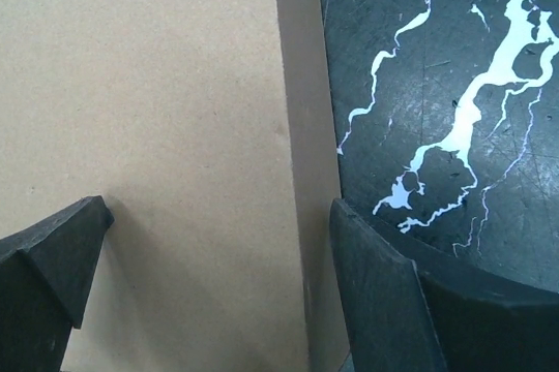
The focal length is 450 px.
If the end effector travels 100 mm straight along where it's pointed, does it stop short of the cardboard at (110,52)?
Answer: Nope.
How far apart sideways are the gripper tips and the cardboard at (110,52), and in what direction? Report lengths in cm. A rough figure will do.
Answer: 4 left
